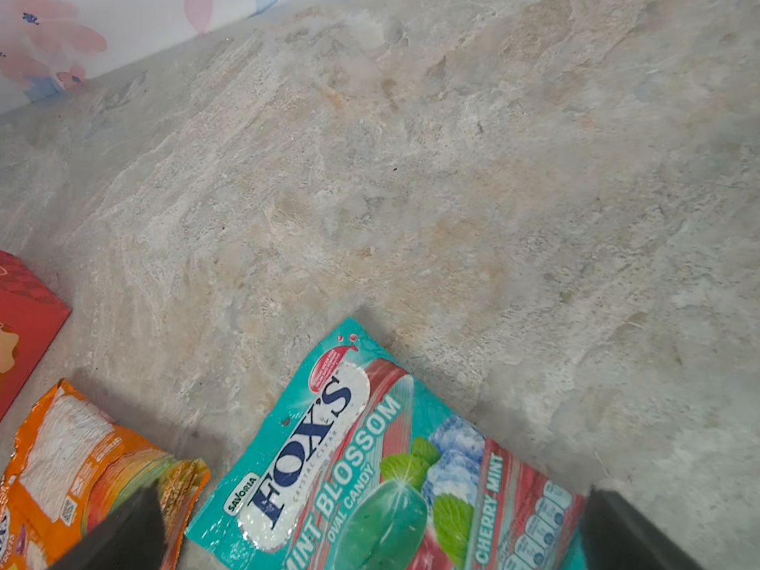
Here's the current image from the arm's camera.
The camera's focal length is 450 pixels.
1. Seen in the photo, is the teal candy packet at (398, 539) positioned left or right of the orange packet at (79, 464)? Format: JSON
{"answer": "right"}
2. To steer the gripper toward the teal candy packet at (398, 539), which vertical direction in the image is correct? Format: JSON
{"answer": "down"}
